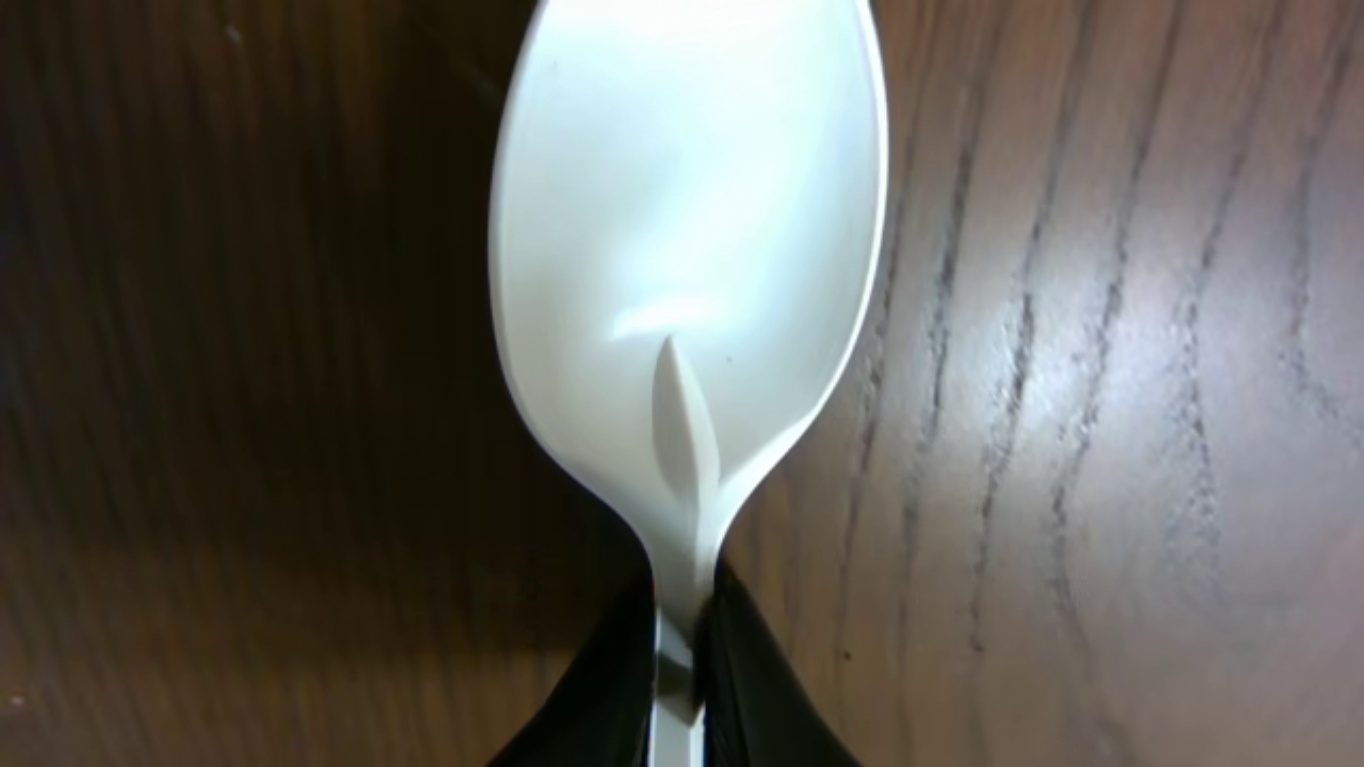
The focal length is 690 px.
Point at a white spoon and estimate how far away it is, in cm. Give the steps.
Pixel: (689, 180)
Endpoints: (497, 334), (855, 334)
Apparent size = 855 - 497 = 358 px
Actual size ~ 3.9 cm
Distance = focal length * actual size / apparent size = 690 * 3.9 / 358 = 7.5 cm
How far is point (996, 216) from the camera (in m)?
0.07
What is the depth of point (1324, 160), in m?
0.07
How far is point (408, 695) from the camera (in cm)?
10.2
